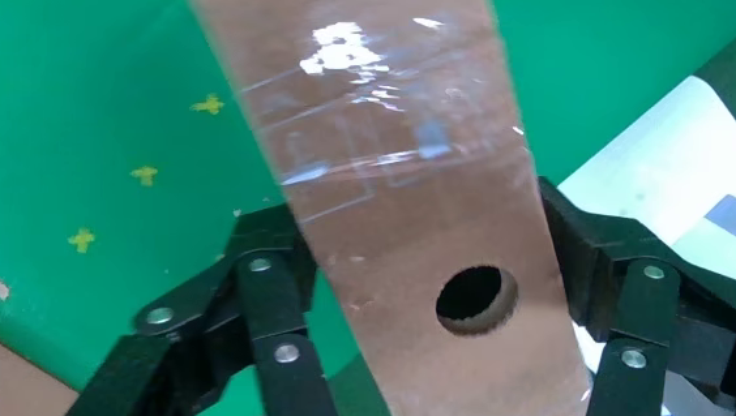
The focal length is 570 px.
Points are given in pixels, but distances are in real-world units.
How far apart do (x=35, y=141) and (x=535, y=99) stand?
31.9 centimetres

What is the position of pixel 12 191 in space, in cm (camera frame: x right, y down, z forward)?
(-21.1, -1.0, 34.2)

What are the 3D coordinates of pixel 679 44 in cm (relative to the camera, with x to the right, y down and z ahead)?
(22.9, -12.0, 40.2)

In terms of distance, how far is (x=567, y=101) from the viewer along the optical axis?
401mm

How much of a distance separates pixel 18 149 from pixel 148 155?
0.228 feet

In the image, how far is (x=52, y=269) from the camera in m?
0.371

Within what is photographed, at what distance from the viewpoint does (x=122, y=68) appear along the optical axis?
32.4cm

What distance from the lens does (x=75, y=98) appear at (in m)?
0.325

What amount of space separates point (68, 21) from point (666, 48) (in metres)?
0.392

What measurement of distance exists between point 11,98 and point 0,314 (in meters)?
0.149

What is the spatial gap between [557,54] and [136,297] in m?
0.333

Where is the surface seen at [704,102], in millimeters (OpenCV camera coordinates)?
(265, -83, 432)

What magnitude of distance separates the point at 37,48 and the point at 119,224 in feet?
0.378

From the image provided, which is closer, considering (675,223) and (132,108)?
(132,108)

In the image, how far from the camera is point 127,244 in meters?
0.374

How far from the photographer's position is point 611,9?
0.375 m

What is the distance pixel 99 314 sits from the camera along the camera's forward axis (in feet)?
1.296

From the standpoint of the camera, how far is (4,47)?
0.305 metres

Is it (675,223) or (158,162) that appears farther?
(675,223)

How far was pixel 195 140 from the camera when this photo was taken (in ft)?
1.156
